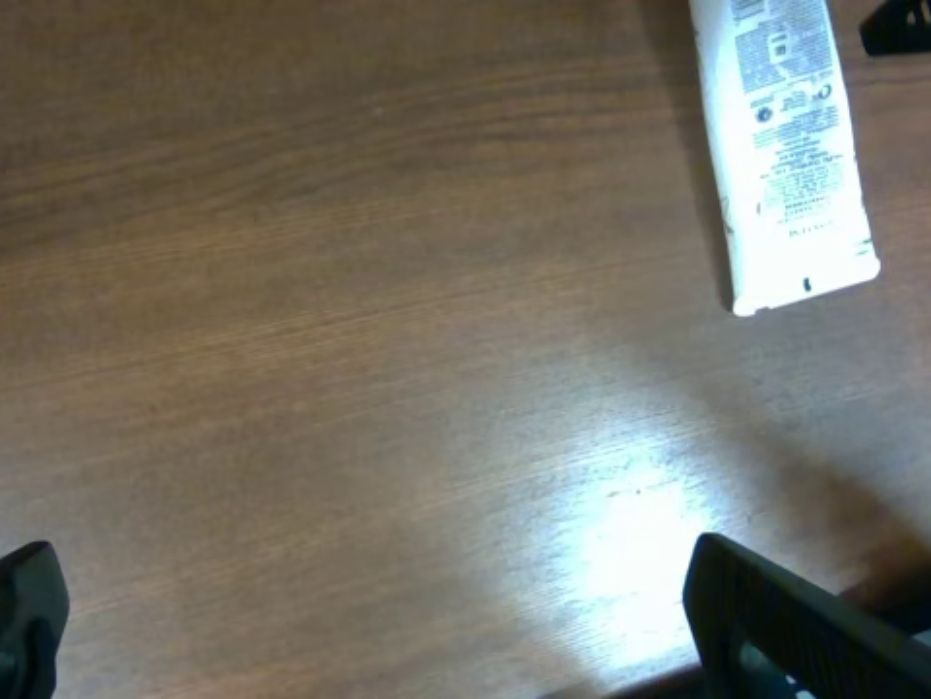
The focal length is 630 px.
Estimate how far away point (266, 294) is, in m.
0.299
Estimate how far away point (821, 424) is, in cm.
37.8
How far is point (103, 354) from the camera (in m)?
0.286
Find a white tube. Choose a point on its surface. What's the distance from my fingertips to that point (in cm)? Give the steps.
Where the fingertips would meet: pixel (374, 574), depth ~ 9.5 cm
White tube: pixel (772, 78), depth ~ 32.4 cm
Forward = object depth - fingertip depth = 32.4 - 9.5 = 22.9 cm
Right of the fingertips ~ 20.5 cm
Down from the fingertips ~ -17.5 cm
Straight-line distance = sqrt(forward**2 + right**2 + down**2) = sqrt(22.9**2 + 20.5**2 + (-17.5)**2) = 35.4 cm
